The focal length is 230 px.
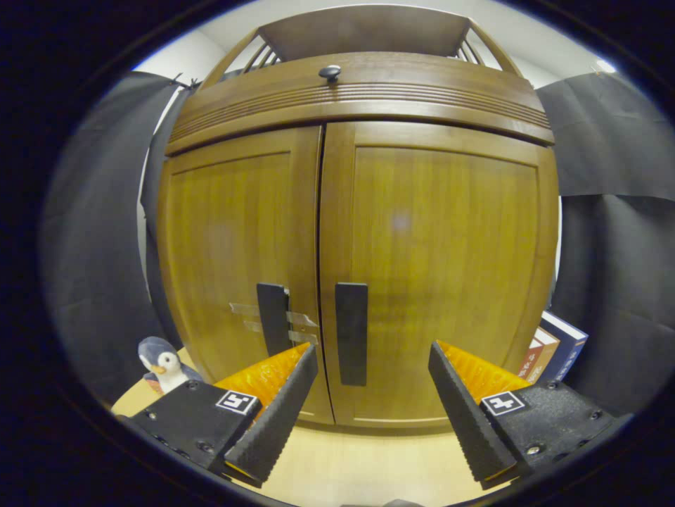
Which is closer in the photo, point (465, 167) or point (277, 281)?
point (465, 167)

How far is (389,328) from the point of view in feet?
0.764

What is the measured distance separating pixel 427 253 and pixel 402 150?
0.403ft

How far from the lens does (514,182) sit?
17.4 cm

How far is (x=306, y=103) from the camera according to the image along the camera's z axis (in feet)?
0.662

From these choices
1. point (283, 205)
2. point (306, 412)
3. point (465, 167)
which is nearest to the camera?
point (465, 167)

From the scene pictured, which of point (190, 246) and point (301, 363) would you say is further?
point (190, 246)

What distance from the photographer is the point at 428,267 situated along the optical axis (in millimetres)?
212

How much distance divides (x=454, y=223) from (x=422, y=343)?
0.159 meters

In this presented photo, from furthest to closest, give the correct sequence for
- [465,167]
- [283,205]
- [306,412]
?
[306,412], [283,205], [465,167]

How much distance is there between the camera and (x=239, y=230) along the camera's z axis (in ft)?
0.811

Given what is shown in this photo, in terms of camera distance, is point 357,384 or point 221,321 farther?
point 221,321

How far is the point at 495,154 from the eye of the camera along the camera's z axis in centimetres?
17.3

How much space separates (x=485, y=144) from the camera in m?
0.173

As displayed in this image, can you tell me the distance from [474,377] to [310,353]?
4.15 inches

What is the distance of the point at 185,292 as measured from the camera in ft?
0.923

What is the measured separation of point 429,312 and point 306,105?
299 mm

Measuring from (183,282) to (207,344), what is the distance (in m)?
0.122

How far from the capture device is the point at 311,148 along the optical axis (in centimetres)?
21.7

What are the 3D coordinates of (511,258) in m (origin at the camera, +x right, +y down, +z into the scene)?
(0.187, 0.005, 0.189)

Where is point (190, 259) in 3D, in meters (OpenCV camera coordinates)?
(-0.209, 0.008, 0.268)

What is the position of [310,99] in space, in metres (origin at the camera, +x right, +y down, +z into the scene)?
(-0.041, -0.200, 0.200)

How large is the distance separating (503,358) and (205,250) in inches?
17.03
